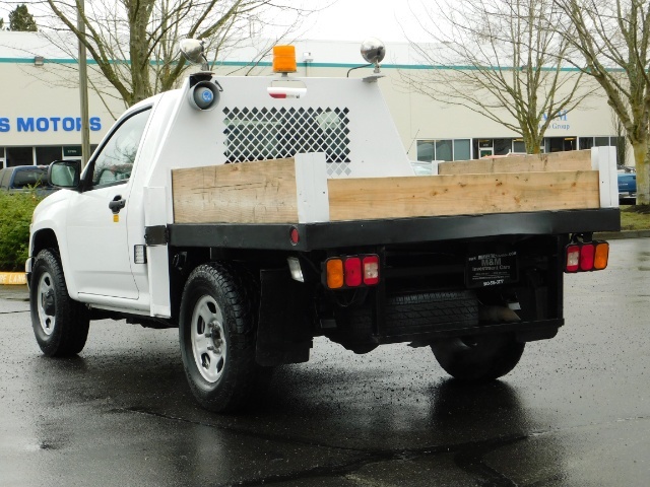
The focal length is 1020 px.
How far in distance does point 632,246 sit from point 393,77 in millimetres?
24894

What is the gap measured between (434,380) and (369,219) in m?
2.23

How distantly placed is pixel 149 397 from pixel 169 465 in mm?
1772

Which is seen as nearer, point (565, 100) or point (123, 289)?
point (123, 289)

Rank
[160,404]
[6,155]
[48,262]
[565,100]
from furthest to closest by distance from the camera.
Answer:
[6,155]
[565,100]
[48,262]
[160,404]

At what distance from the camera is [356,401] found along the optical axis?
6.47 meters

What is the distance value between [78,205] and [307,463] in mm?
3695

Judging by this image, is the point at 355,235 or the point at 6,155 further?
the point at 6,155

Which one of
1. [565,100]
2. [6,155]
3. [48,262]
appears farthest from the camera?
[6,155]

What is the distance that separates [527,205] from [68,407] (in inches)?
124

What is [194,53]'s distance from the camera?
720cm

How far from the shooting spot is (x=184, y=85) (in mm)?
7062

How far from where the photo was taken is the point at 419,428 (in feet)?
18.6

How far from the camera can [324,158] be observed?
202 inches

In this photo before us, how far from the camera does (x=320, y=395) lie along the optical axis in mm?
6691

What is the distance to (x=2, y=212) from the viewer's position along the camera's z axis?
54.4ft

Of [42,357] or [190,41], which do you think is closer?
[190,41]

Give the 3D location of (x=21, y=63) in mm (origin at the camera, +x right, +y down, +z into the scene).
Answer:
(-11195, -6657, 37594)

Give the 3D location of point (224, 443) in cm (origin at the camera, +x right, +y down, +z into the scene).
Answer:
(-54, 108, 546)

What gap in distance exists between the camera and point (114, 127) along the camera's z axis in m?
7.82

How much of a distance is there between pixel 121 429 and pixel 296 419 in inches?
39.8

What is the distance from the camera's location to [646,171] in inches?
985

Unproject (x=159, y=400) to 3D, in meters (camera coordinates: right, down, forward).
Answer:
(-1.08, 1.03, 6.67)
